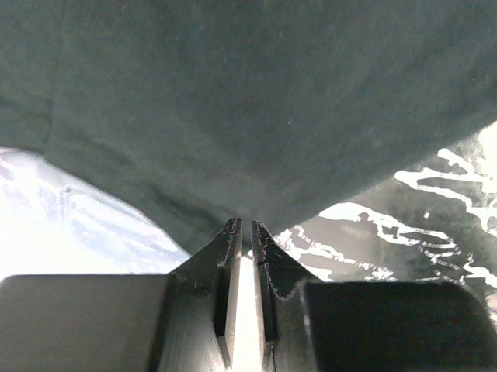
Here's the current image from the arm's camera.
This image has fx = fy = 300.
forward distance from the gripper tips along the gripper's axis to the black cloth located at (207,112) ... 3.8 centimetres.
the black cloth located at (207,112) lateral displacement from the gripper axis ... 1.8 centimetres left.
